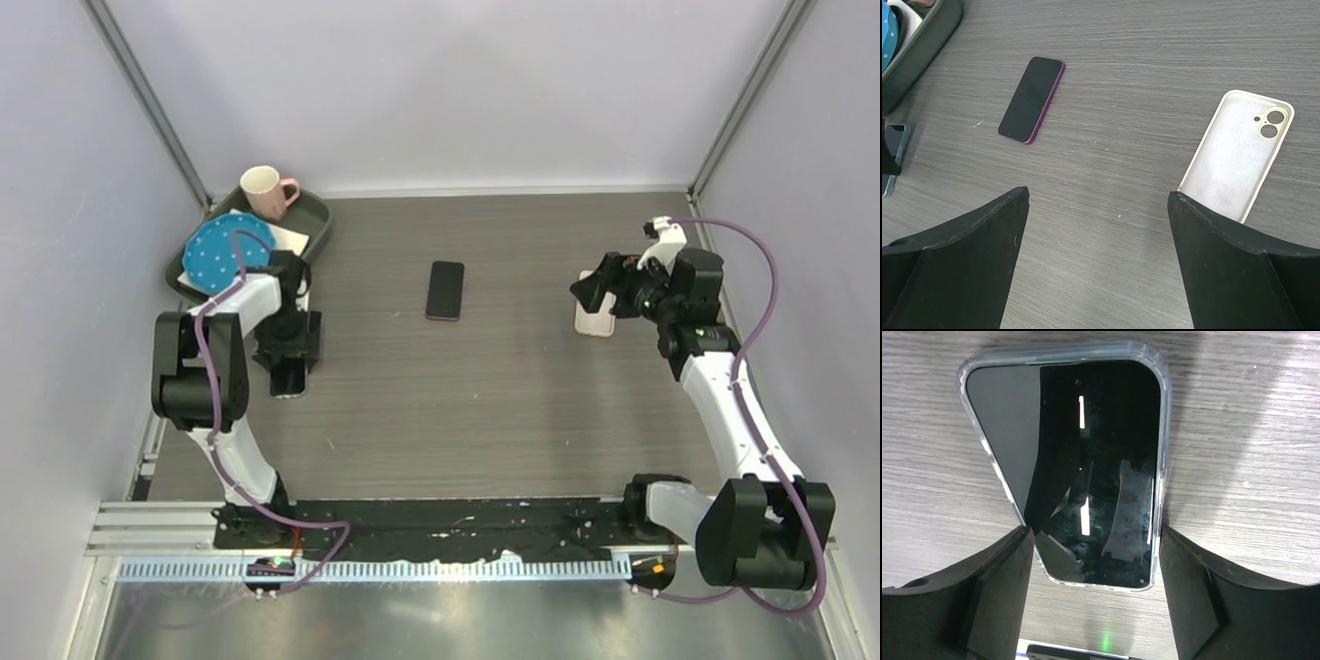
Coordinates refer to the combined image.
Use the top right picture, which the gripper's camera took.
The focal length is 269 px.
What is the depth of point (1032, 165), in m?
0.405
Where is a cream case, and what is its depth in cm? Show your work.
Location: (1238, 158)
Opposite edges: (1204, 134), (1270, 167)
Span in the image = sqrt((1270 - 1204)^2 + (167 - 134)^2) = 74 px
Real span ≈ 7.7 cm
Depth = focal length * real span / span in the image = 269 * 7.7 / 74 = 28.0 cm
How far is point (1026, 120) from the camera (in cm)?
41.9
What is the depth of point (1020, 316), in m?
0.354
